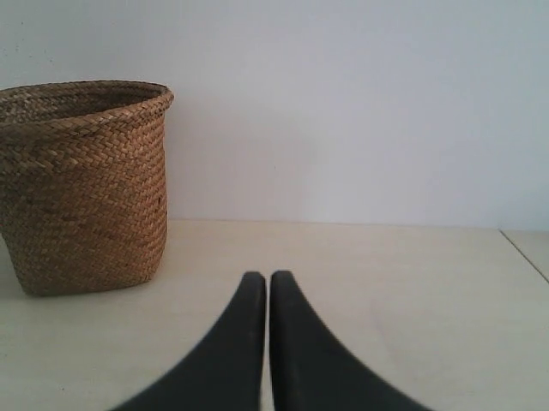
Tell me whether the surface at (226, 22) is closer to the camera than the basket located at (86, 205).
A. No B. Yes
A
